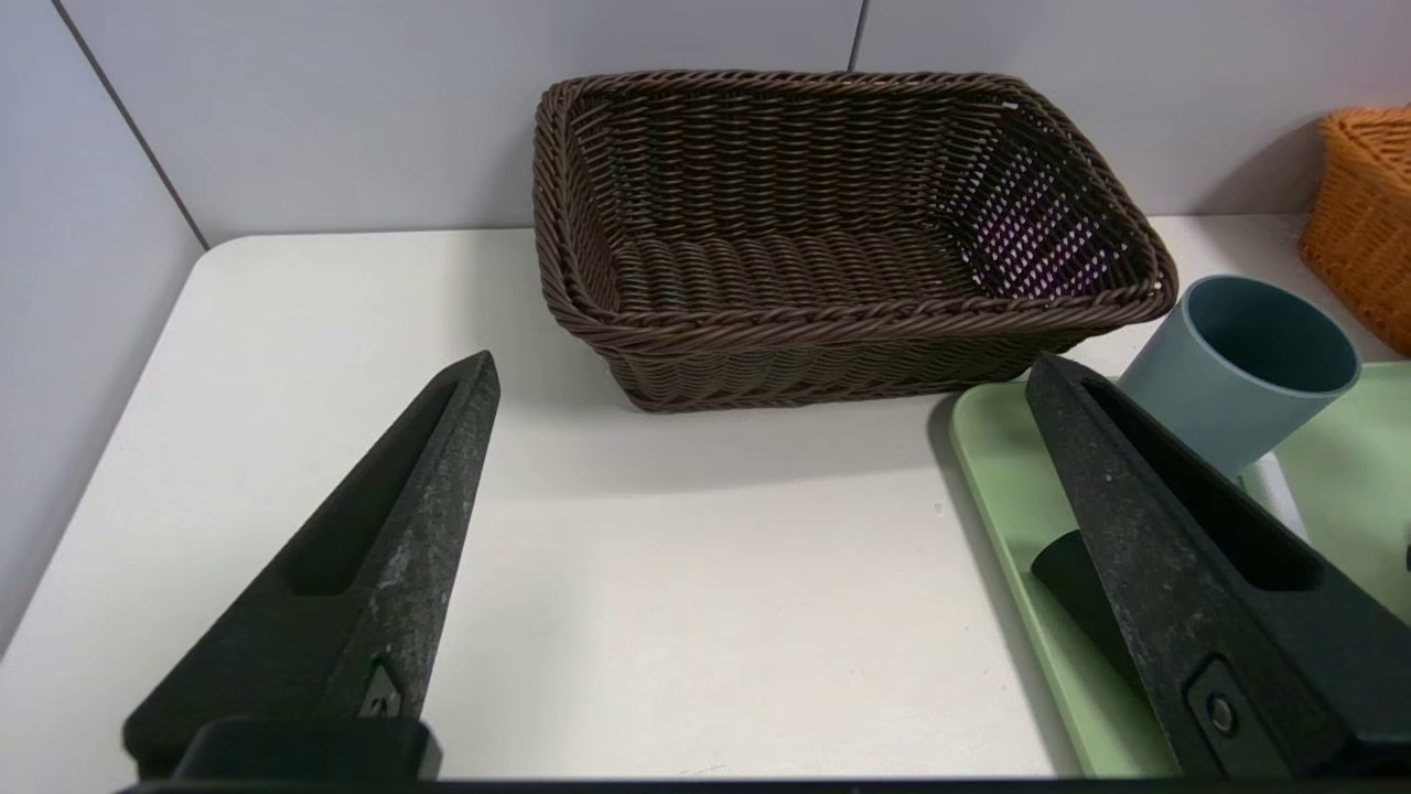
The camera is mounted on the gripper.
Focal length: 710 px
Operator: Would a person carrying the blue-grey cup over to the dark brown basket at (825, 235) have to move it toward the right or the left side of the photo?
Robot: left
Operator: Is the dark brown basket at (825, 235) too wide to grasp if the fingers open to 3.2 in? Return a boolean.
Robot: true
